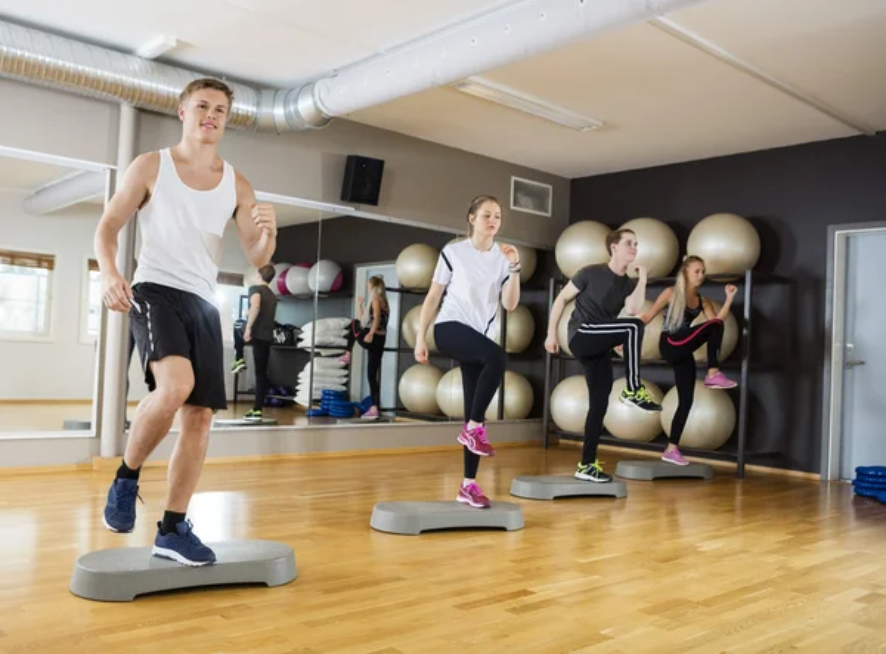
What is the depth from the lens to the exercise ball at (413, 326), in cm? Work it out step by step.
Edge pixels: (421, 305), (427, 347)
Physical span across the view ~ 33.5 cm
Span in the image = sqrt((427 - 421)**2 + (347 - 305)**2) = 42 px
Focal length ~ 850 px
Depth = focal length * physical span / span in the image = 850 * 33.5 / 42 = 678.0 cm
